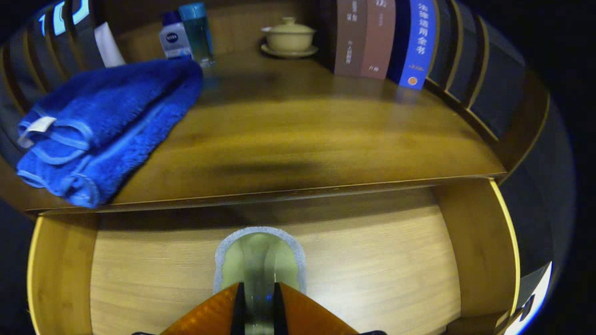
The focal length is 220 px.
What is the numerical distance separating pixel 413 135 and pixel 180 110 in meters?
0.209

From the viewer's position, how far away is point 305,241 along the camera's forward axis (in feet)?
0.739

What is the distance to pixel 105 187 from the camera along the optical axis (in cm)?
9.9

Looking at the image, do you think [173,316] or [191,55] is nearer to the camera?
[173,316]

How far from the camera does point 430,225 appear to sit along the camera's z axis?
0.819ft

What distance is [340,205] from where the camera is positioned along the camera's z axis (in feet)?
0.848

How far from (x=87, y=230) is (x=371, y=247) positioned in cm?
36.9

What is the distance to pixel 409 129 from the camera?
0.183m

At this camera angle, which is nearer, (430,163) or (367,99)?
(430,163)

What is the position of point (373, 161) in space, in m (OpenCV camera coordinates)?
(0.053, -0.006, 0.147)

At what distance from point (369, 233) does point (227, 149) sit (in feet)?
0.625

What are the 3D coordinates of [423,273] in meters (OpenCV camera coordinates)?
(0.162, 0.136, 0.206)

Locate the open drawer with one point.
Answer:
(62, 271)

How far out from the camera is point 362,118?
185 mm

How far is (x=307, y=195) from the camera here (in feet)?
0.427

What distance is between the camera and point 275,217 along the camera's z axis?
24.1cm

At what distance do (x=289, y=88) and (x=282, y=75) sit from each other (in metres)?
0.043

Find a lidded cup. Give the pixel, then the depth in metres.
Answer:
(288, 37), 0.258 metres

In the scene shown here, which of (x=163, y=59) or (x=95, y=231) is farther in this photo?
(x=95, y=231)
